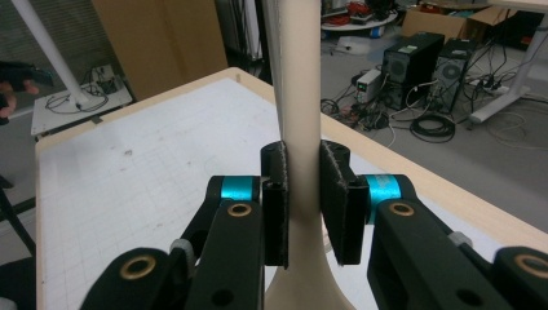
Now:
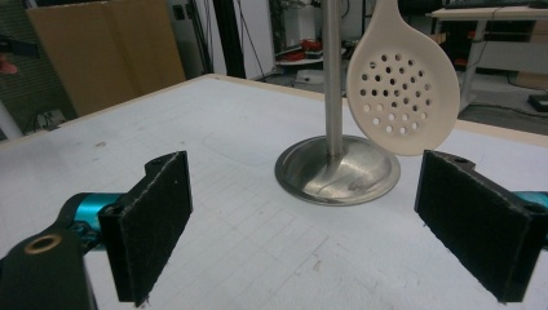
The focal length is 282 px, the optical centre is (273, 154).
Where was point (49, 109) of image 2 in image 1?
[102, 63]
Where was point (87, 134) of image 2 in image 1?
[119, 138]
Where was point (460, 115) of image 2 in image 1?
[502, 111]
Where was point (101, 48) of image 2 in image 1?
[144, 13]
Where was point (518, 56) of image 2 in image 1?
out of view
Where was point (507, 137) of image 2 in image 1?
[455, 211]
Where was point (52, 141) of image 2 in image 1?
[93, 141]
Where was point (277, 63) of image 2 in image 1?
[320, 27]
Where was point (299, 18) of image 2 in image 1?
out of view
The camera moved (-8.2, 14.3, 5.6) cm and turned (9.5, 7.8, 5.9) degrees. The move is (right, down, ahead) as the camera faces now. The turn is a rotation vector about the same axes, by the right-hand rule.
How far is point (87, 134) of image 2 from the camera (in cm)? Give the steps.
In image 1: (119, 138)
Lens distortion: small
With the camera's turn undone = (119, 138) rotated by (-9.5, -7.8, -5.9) degrees = (65, 205)
Disparity in y = 205 − 134 = 71 px
Pixels from centre = 205 − 154 = 51 px
Depth = (focal length × move down − pixels from centre × move ahead) / disparity = (282 × 14.3 − 51 × 5.6) / 71 = (4032.6 − 285.6) / 71 = 3747 / 71 = 52.8 cm
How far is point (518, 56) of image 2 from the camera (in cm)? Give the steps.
In image 1: out of view, so can't triangulate
Depth ≈ 146.7 cm
